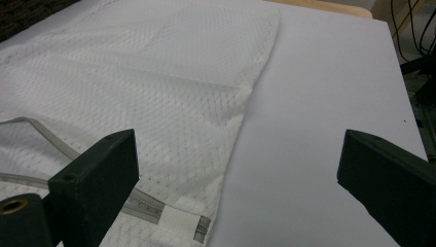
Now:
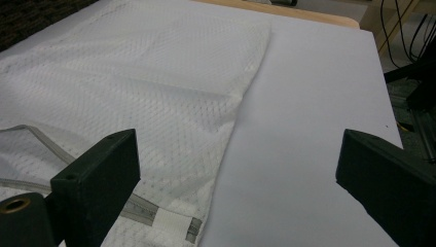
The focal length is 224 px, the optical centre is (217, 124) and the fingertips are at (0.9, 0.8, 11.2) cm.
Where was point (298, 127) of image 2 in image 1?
[309, 121]
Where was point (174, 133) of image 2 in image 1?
[180, 126]
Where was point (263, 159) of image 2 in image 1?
[274, 154]
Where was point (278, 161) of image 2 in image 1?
[288, 156]
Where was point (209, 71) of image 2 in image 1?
[216, 62]
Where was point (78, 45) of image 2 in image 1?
[80, 35]
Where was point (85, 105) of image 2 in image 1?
[87, 97]
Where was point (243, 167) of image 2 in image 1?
[253, 163]
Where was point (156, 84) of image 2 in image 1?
[161, 76]
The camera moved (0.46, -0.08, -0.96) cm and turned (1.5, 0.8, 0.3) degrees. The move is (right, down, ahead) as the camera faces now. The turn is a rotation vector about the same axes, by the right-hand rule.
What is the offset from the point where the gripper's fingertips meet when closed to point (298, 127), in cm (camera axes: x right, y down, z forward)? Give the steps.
Same point in image 1: (309, 121)
Lens distortion: small
With the camera's turn undone = (309, 121) rotated by (-1.5, -0.8, -0.3) degrees = (305, 126)
Shift in x = 305 - 298 = 7 px, too small to triangulate
Depth ~ 20.8 cm
Right of the camera = (x - centre x) * depth / focal length = (298 - 217) * 20.8 / 224 = 7.5 cm
Down from the camera = (y - centre y) * depth / focal length = (127 - 124) * 20.8 / 224 = 0.3 cm
From the fingertips = (right, down, depth) - fingertips = (7.5, 0.3, 20.8) - (0.9, 0.8, 11.2) = (6.6, -0.5, 9.6) cm
If I closed now, would that point be between the fingertips? no
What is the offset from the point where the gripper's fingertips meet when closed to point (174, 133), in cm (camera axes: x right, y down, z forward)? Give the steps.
Same point in image 1: (180, 126)
Lens distortion: small
With the camera's turn undone = (180, 126) rotated by (-1.5, -0.8, -0.3) degrees = (177, 132)
Shift in x = 177 - 174 = 3 px, too small to triangulate
Depth ~ 19.9 cm
Right of the camera = (x - centre x) * depth / focal length = (174 - 217) * 19.9 / 224 = -3.8 cm
Down from the camera = (y - centre y) * depth / focal length = (133 - 124) * 19.9 / 224 = 0.8 cm
From the fingertips = (right, down, depth) - fingertips = (-3.8, 0.8, 19.9) - (0.9, 0.8, 11.2) = (-4.7, 0.0, 8.7) cm
If I closed now, would that point be between the fingertips? no
